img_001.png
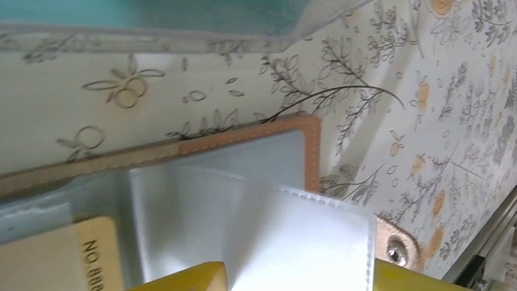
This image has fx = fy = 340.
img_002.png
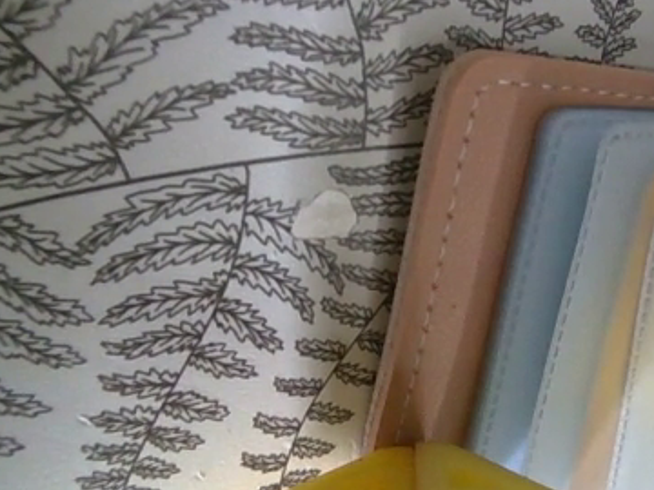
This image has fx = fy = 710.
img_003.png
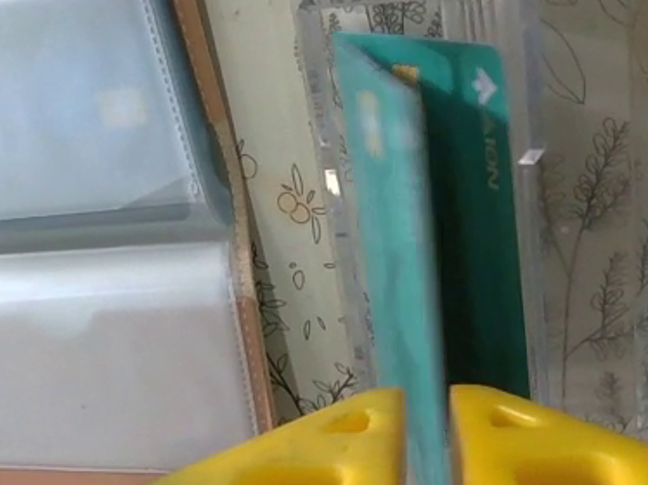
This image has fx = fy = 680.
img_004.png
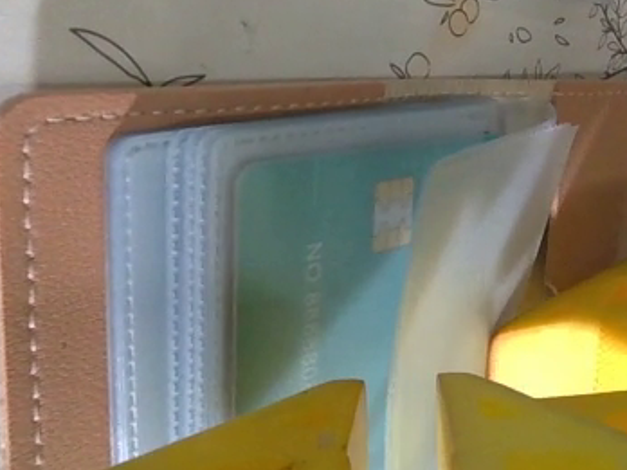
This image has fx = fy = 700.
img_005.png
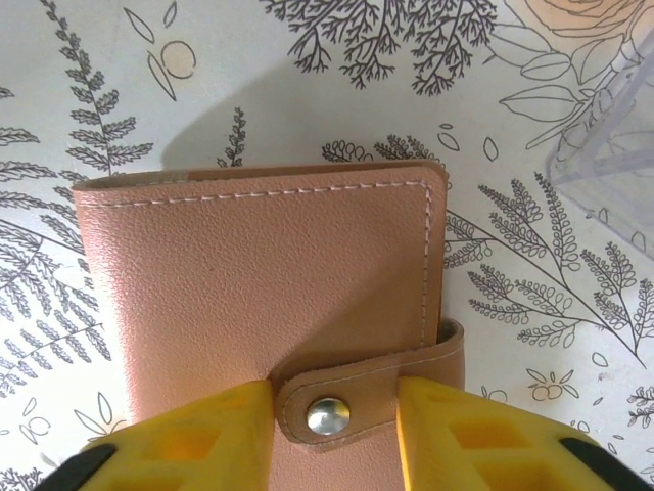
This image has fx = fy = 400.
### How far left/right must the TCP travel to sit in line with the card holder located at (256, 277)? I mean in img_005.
left by 16 millimeters

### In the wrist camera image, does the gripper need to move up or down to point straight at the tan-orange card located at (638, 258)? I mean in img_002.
up

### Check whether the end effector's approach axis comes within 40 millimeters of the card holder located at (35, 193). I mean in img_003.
no

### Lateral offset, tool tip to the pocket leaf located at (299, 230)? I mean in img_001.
right by 2 millimeters

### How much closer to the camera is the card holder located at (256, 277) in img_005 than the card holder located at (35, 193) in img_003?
77 millimeters

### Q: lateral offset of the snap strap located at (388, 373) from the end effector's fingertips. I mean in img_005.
right by 11 millimeters

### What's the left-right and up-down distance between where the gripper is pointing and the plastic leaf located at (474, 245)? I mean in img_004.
right by 13 millimeters, up by 4 millimeters

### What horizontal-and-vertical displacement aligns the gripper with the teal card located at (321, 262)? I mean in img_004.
left by 11 millimeters, up by 16 millimeters

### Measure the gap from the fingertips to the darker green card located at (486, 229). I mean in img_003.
roughly 28 millimeters

